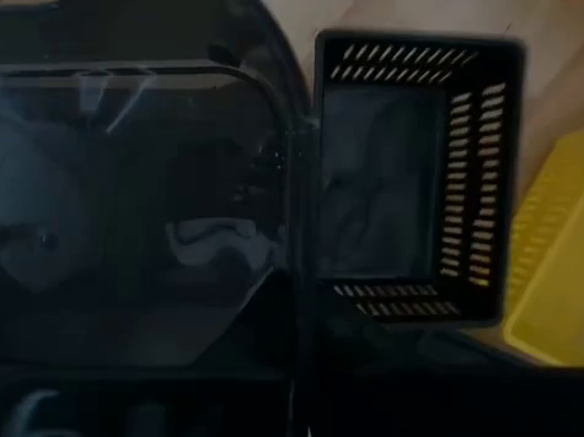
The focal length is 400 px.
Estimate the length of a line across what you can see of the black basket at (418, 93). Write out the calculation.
Actual span ~ 15.6 cm
Edge pixels: (403, 321), (421, 36)
Span in pixels = sqrt((421 - 403)**2 + (321 - 36)**2) = 286 px
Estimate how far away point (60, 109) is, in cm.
21.6
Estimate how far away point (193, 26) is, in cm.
20.4
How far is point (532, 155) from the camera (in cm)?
26.8
